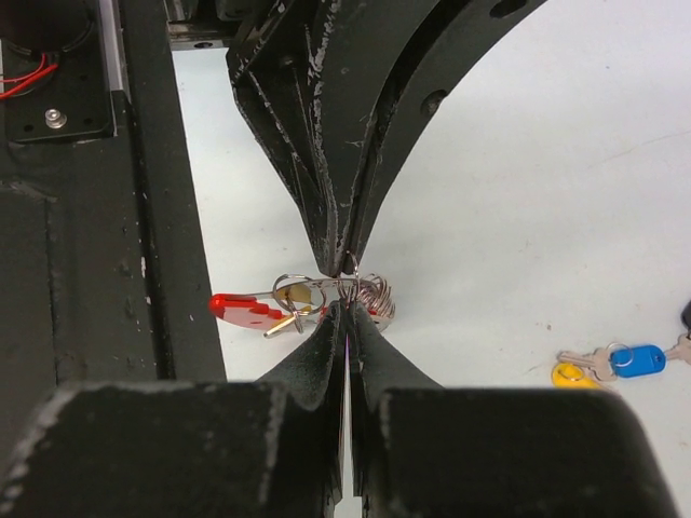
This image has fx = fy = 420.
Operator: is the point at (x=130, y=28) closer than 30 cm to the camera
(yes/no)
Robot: no
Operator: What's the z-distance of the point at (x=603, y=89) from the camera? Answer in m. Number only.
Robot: 0.416
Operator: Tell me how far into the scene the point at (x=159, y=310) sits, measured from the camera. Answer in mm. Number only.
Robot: 297
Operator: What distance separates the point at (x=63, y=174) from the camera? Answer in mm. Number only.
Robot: 307
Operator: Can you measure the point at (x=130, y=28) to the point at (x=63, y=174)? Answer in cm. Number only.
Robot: 15.0
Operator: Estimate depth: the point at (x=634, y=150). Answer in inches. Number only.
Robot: 15.7
